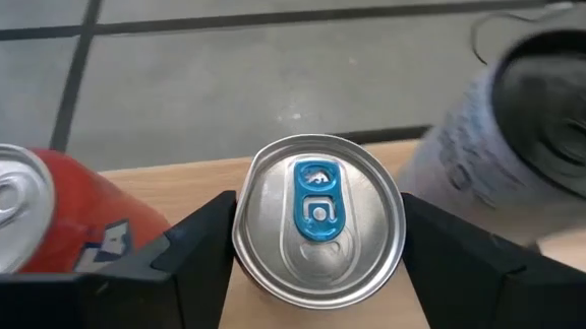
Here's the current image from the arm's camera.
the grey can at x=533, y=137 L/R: Right
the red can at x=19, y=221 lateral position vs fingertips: 10.1 cm to the left
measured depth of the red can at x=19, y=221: 11.1 cm
